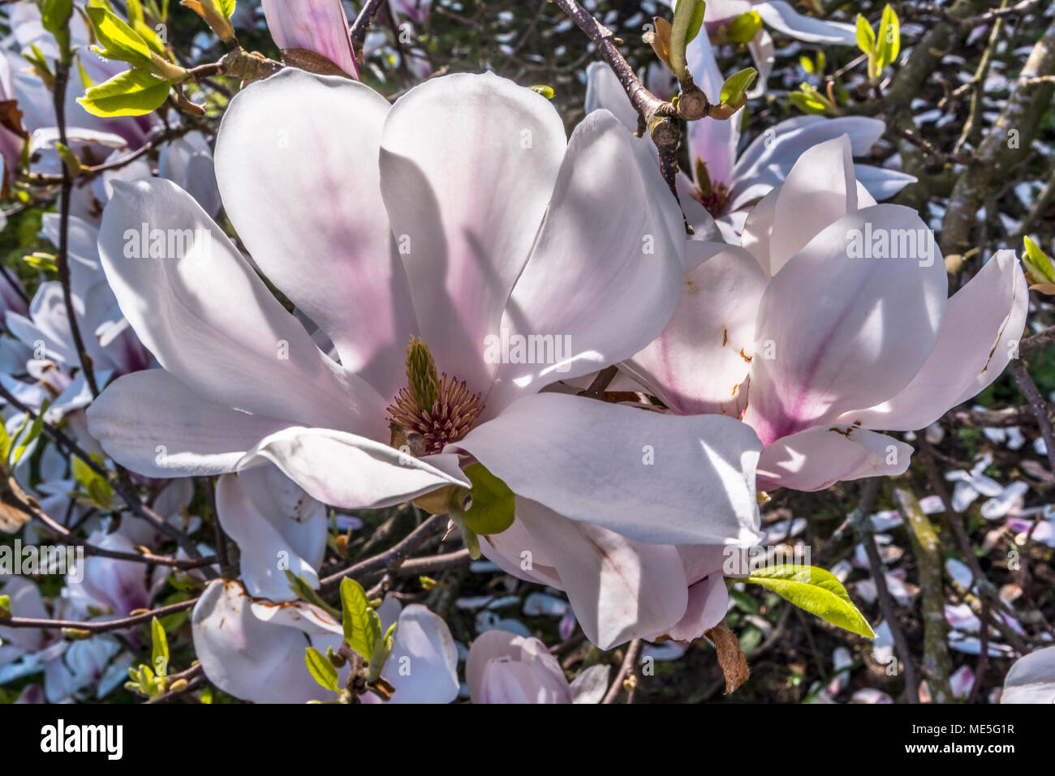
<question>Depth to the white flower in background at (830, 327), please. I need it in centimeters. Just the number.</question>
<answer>29.1</answer>
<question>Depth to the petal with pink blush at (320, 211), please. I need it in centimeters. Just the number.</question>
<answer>30.7</answer>
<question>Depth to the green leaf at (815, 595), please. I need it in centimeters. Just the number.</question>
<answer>31.1</answer>
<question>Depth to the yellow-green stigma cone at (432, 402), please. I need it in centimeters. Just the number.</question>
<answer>32.9</answer>
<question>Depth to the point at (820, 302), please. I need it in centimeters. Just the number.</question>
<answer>29.1</answer>
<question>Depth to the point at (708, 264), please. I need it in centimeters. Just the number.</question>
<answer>30.4</answer>
